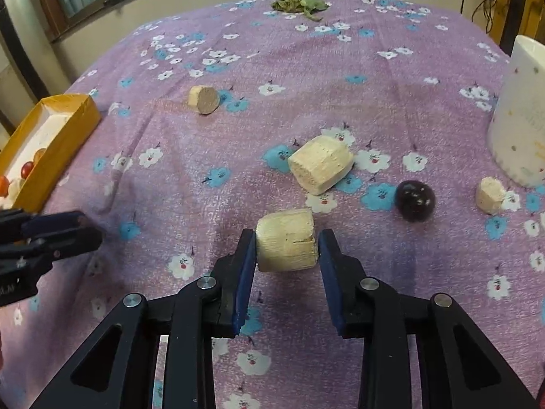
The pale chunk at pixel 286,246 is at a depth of 9.6 centimeters.
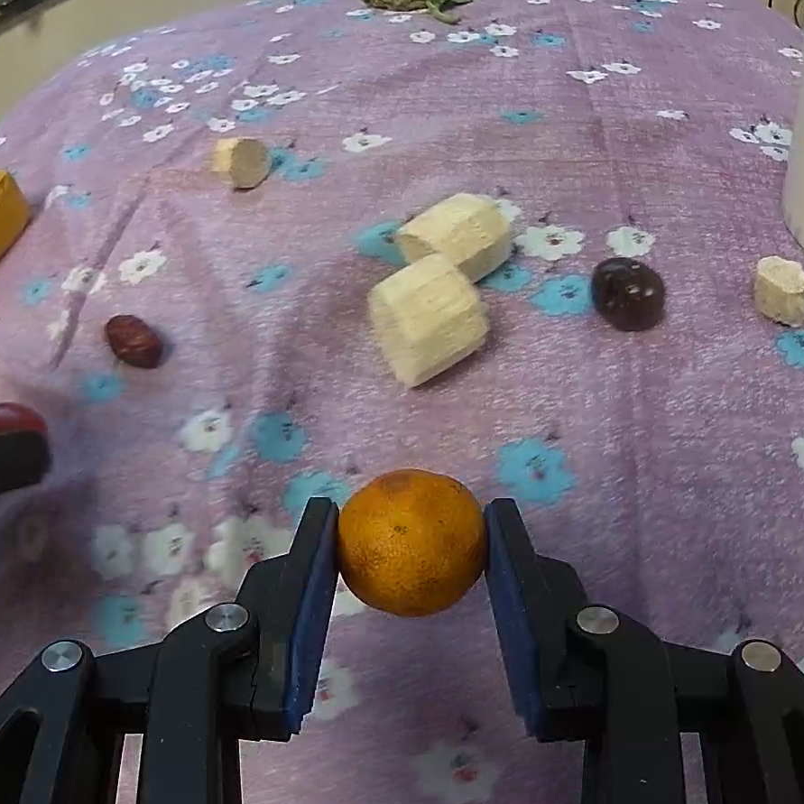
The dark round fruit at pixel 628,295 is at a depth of 17.7 centimeters.
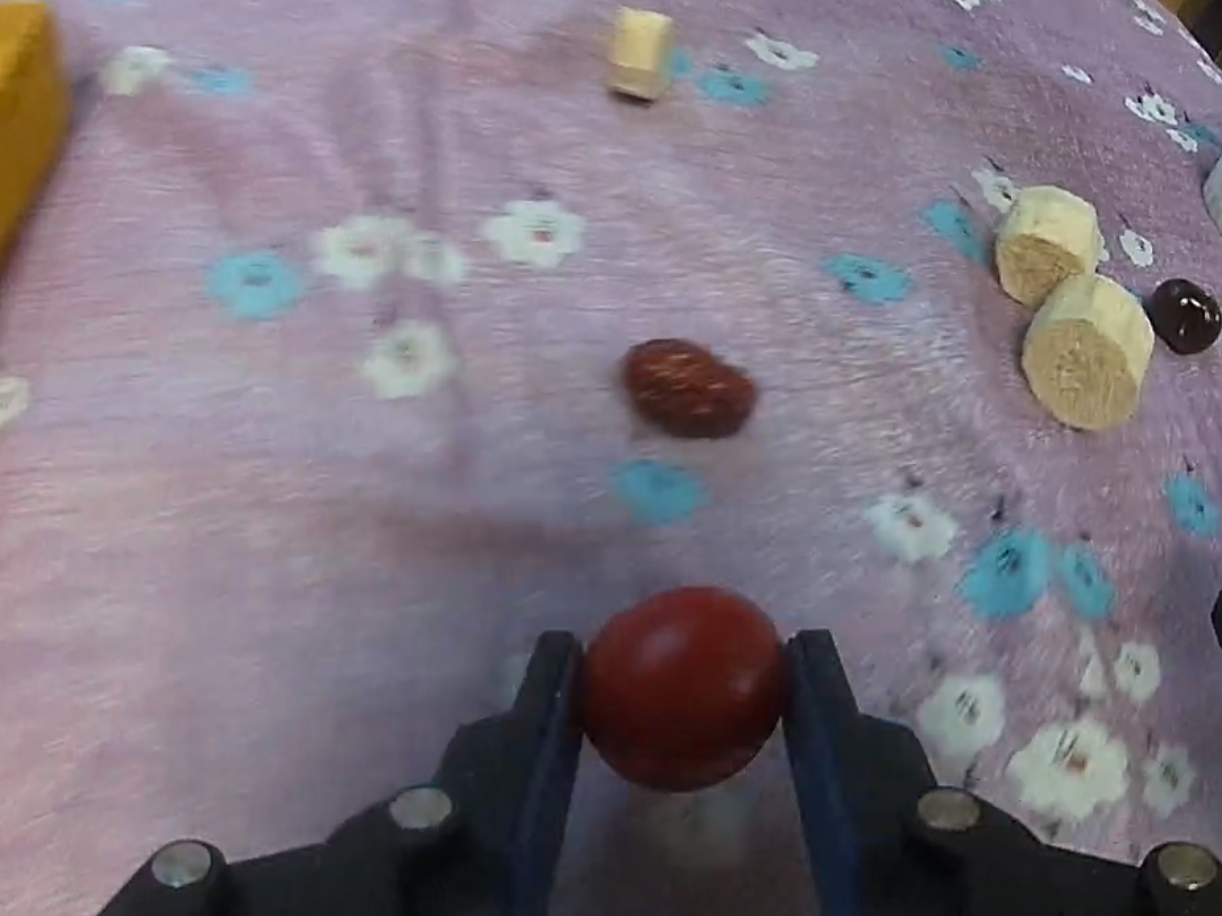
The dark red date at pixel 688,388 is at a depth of 16.8 centimeters.
